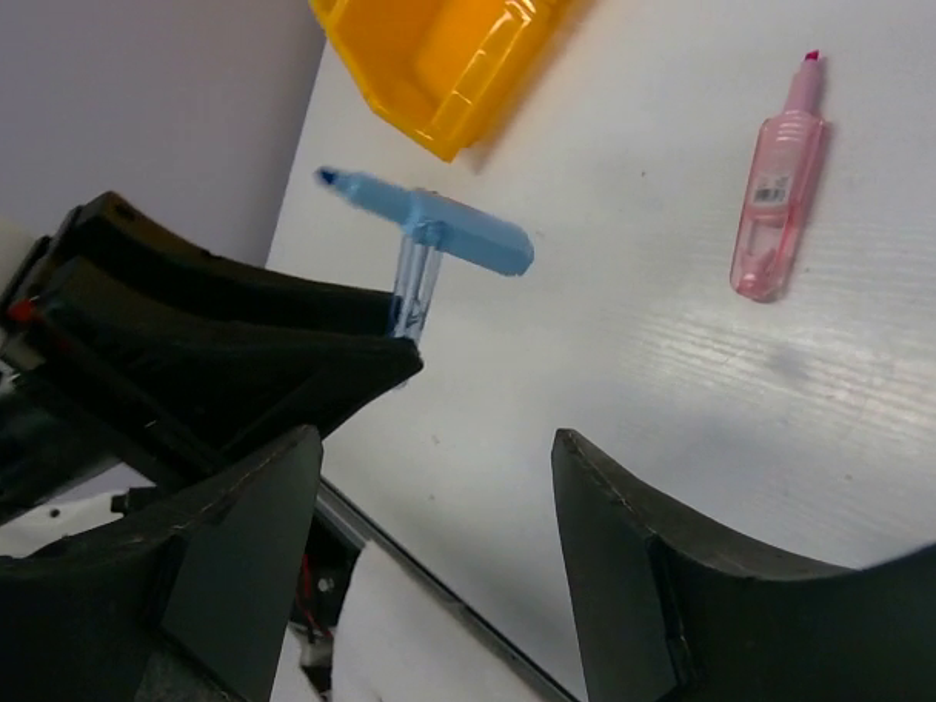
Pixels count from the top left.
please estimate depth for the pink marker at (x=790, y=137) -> It's roughly 26.6 centimetres from the lens.
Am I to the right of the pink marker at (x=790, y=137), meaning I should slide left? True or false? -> False.
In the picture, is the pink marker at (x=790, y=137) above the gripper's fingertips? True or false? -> True.
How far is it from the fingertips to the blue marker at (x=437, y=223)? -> About 7.9 centimetres straight-line.
